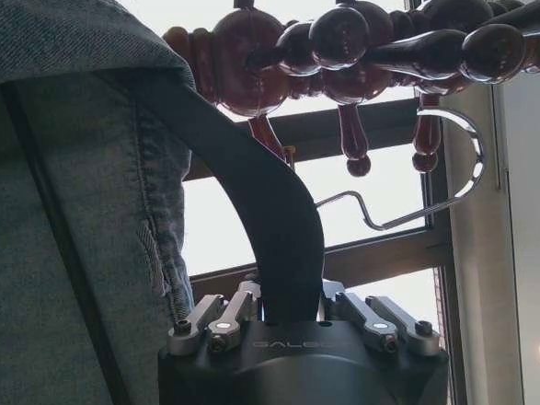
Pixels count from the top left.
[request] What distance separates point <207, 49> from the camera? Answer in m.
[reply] 0.278 m
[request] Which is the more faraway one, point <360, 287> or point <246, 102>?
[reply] point <360, 287>
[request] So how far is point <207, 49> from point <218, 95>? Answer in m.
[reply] 0.035 m
